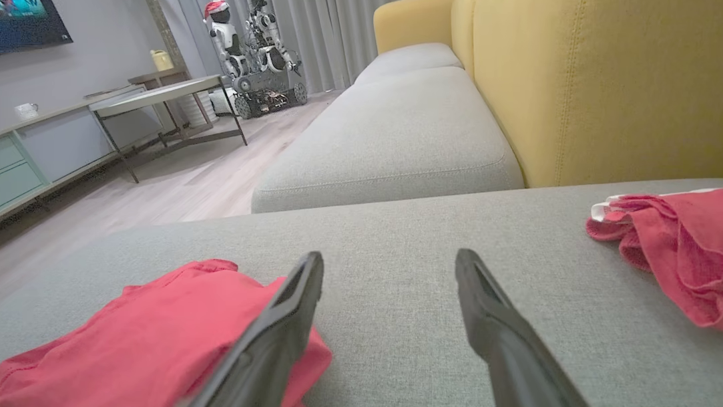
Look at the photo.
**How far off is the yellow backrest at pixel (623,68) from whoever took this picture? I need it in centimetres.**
The yellow backrest at pixel (623,68) sits about 42.6 centimetres away.

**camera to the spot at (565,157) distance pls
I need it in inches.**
Approximately 20.3 inches.

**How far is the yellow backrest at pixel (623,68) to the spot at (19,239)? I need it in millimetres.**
2609 millimetres

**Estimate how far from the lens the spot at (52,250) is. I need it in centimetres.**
About 155.3 centimetres from the camera.

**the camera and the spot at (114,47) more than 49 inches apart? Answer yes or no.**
yes

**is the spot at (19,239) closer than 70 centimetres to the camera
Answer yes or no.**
no

